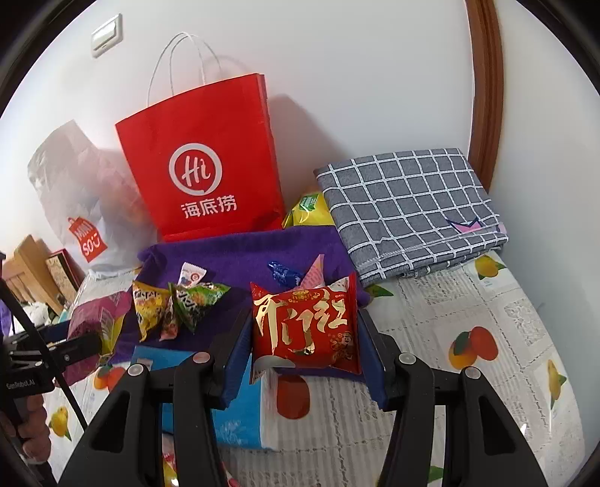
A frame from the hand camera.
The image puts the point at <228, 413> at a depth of 6 inches.
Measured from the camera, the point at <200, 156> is 11 inches away.
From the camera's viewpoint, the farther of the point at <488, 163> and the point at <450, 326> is the point at <488, 163>.
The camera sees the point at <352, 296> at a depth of 5 inches.
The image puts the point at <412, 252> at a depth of 12 inches.
